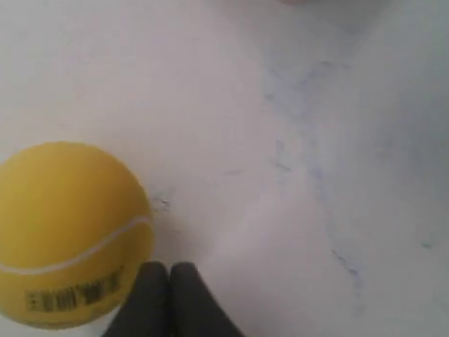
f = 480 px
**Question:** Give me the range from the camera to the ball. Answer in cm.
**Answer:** 12.1

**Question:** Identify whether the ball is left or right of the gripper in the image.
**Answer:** left

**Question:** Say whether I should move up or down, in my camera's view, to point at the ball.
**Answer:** up

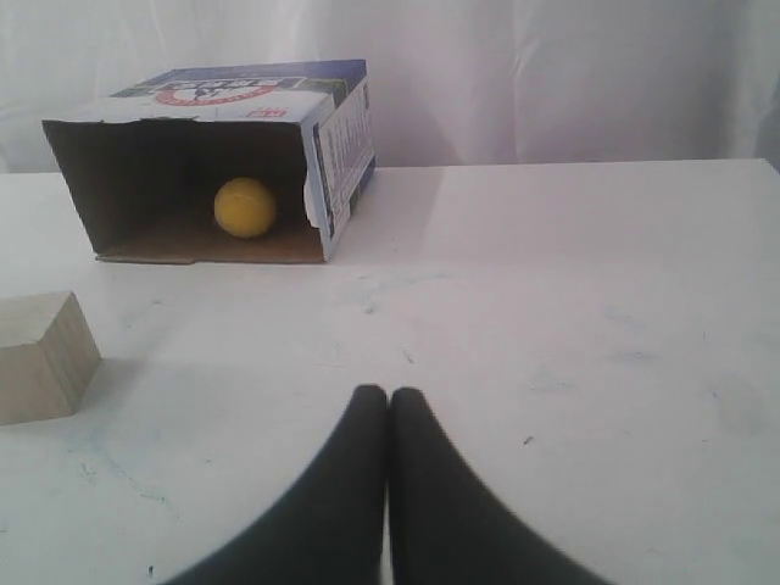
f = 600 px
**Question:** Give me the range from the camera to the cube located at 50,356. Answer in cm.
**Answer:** 38.3

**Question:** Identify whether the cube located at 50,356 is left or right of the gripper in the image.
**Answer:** left

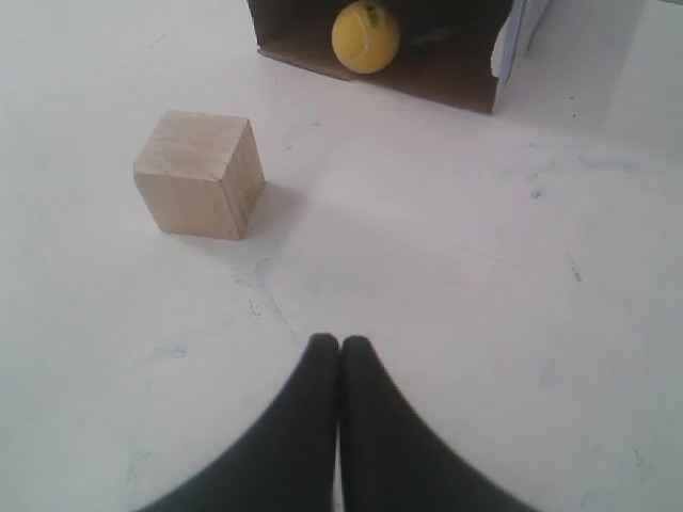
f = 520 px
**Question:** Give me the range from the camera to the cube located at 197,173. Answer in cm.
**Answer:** 33.0

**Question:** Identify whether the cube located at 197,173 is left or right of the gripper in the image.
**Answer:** left

